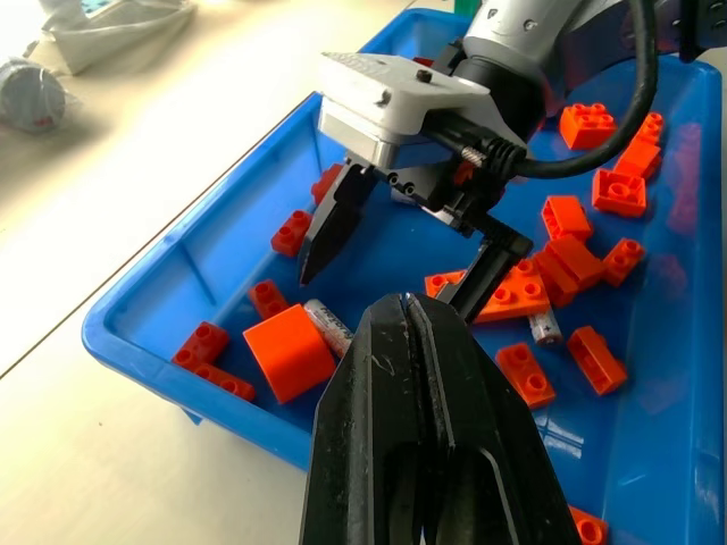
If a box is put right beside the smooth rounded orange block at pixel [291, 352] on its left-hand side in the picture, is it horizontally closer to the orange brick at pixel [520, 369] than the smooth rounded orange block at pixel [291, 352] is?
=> no
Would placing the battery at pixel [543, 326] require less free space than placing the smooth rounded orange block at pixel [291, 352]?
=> yes
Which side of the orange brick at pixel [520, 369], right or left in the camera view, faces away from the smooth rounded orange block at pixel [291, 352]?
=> right
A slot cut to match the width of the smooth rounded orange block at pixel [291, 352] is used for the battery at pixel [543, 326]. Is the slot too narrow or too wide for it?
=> too wide
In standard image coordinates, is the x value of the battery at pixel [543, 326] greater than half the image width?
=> yes
